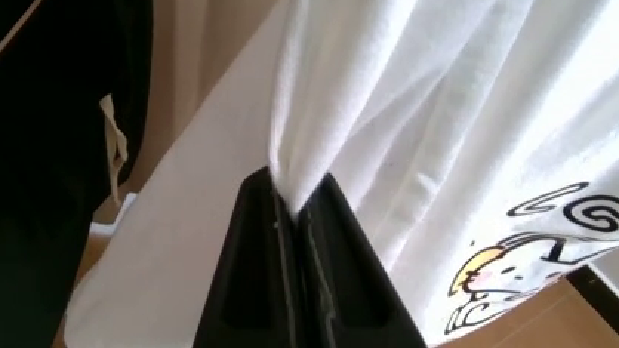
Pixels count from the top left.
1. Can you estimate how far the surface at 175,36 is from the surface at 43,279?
That's roughly 61.2 cm.
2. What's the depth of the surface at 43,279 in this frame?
Somewhere near 34.3 cm.
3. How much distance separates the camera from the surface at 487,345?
I'd say 127.8 cm.
